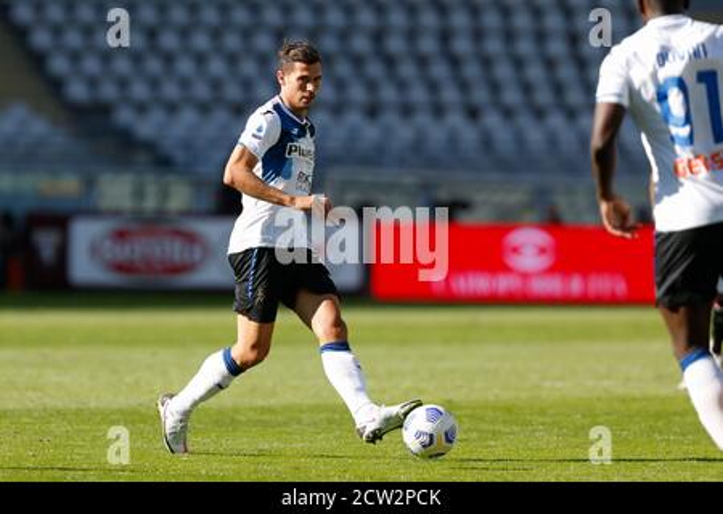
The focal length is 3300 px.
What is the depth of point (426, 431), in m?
17.516
